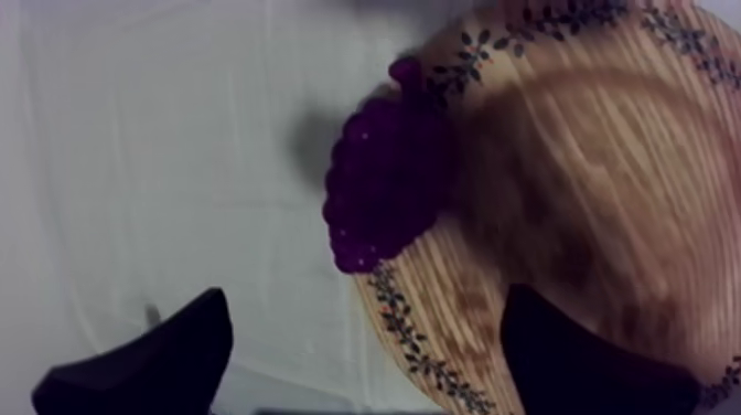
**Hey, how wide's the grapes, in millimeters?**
65

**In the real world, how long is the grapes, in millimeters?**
96

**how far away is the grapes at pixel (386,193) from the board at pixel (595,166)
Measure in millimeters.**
117

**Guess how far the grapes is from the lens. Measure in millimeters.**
211

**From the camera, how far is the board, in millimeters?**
216

